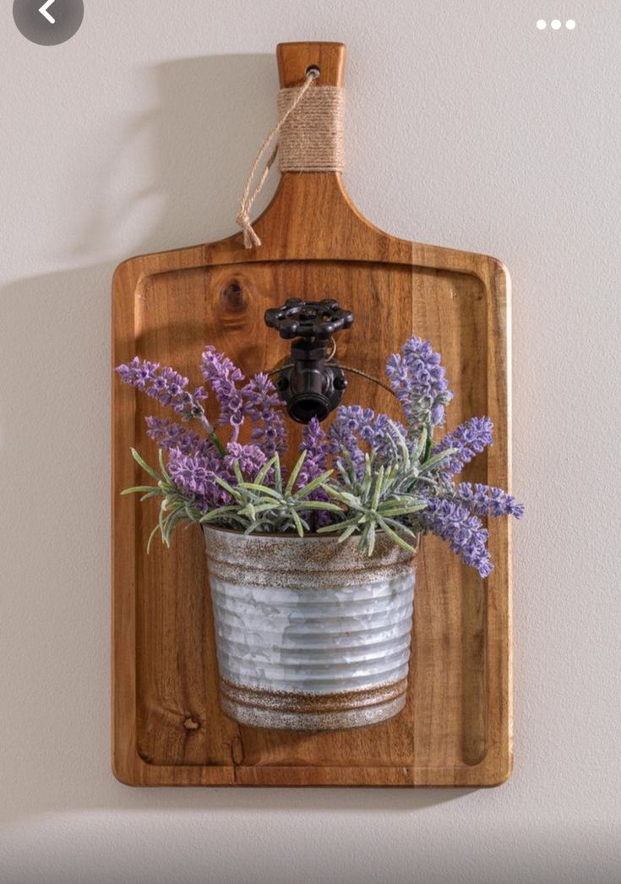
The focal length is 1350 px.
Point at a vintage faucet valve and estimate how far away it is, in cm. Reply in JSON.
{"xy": [310, 357], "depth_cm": 91.5}
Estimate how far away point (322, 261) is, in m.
0.985
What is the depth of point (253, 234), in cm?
97.3
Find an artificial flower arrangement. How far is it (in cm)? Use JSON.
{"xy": [324, 467], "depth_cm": 92.1}
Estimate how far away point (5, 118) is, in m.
1.008
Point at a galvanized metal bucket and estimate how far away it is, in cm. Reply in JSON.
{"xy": [310, 629], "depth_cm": 87.0}
